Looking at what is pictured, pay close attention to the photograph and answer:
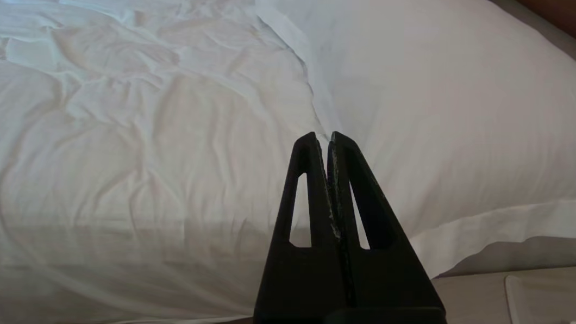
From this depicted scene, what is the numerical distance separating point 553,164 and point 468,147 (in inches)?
3.60

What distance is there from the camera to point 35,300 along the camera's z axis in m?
0.477

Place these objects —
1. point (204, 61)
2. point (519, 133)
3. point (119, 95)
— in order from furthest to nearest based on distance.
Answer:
point (204, 61)
point (119, 95)
point (519, 133)

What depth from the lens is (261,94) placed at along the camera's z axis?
2.005 feet

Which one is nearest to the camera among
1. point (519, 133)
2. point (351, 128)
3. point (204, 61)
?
point (519, 133)

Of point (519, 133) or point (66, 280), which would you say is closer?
point (519, 133)

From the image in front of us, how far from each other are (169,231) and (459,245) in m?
0.355

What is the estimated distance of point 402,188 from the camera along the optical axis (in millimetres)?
372

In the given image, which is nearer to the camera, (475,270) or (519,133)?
(519,133)

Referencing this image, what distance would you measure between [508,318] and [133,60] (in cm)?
72.1

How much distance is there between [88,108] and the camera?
0.543m

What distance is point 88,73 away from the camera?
61.2 centimetres

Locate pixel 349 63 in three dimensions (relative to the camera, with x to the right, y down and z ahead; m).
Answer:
(0.086, -0.137, 0.481)

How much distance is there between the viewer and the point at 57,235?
437 mm

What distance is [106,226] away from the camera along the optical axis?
1.449 ft

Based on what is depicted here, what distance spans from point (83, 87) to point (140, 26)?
0.796 feet

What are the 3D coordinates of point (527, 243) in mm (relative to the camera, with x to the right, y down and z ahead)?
(353, 120, 499)

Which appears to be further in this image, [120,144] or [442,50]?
[120,144]

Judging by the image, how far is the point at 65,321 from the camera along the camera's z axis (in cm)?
50.7

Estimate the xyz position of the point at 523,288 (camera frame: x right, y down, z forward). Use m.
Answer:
(0.317, 0.170, 0.458)

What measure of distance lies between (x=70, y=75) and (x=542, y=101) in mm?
695

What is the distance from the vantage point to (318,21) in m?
0.604

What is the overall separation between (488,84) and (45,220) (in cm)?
54.7
